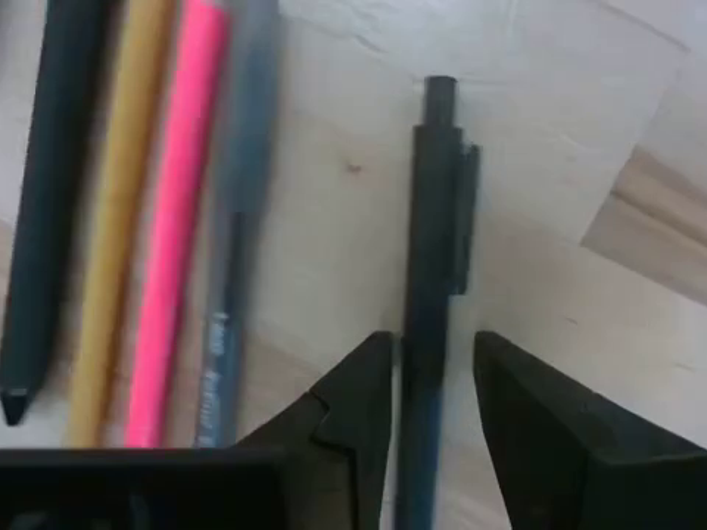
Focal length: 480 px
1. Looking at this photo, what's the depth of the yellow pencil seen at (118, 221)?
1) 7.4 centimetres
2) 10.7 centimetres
2
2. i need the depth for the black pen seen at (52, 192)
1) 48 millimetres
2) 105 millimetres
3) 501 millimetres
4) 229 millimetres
2
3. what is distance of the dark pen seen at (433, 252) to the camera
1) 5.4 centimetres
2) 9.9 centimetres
2
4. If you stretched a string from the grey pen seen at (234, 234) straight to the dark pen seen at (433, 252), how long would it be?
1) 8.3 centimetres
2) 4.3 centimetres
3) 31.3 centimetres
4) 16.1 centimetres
2
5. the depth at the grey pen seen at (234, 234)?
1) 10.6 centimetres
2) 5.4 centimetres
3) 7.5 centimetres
1
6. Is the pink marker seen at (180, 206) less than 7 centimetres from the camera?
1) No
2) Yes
1
